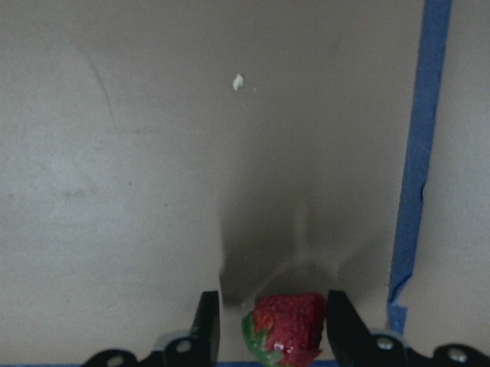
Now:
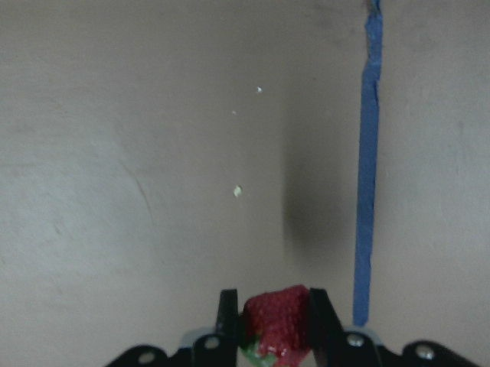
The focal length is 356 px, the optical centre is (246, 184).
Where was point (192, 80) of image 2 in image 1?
out of view
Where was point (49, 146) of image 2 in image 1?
out of view
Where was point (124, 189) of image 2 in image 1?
[72, 72]
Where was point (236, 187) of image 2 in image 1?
[237, 76]
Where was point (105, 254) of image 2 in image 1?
[48, 169]
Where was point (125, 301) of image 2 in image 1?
[78, 239]
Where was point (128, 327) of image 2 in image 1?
[82, 275]
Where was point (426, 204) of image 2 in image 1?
out of view
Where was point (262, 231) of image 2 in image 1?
[272, 145]
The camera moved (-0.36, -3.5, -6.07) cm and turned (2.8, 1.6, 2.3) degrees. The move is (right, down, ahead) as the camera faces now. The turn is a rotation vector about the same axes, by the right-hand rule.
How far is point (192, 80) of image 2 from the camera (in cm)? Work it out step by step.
Match in image 1: out of view, so can't triangulate
Depth by eye ≈ 17.9 cm
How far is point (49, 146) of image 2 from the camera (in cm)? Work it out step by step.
Match in image 1: out of view, so can't triangulate
Depth by eye ≈ 18.4 cm
